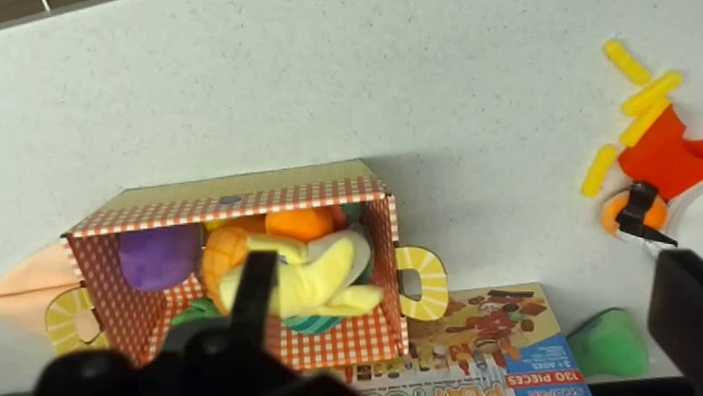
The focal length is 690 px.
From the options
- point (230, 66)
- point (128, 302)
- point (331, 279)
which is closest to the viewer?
point (331, 279)

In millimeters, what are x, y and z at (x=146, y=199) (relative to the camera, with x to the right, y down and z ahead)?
(-183, 2, 612)

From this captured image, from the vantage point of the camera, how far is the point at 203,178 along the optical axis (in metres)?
0.647

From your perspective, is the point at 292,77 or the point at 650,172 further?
the point at 650,172

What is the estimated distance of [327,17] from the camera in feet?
1.878

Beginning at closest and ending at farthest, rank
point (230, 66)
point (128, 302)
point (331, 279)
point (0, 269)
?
1. point (331, 279)
2. point (230, 66)
3. point (128, 302)
4. point (0, 269)

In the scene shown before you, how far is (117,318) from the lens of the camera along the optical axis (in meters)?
0.630

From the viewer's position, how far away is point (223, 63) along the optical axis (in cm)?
58.7

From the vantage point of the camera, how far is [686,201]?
691mm

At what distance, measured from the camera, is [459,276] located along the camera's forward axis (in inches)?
28.86

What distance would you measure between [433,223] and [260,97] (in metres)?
0.215

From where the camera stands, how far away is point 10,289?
2.293 ft

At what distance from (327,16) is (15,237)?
376mm

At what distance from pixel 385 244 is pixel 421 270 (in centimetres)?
3.8

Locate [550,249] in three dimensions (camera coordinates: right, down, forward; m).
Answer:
(0.204, 0.053, 0.721)

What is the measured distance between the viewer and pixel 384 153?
64.6 cm

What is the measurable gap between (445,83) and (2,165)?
410mm

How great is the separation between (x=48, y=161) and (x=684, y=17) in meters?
0.570

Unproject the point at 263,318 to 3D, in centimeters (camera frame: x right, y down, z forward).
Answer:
(-1.6, 2.2, 12.8)

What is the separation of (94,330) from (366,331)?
246mm

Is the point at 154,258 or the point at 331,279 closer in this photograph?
the point at 331,279

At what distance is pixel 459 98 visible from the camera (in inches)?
24.37
